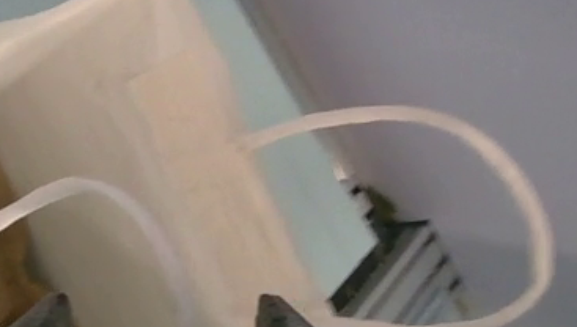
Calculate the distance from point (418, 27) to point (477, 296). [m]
0.312
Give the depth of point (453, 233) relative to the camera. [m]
0.737
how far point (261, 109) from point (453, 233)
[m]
0.255
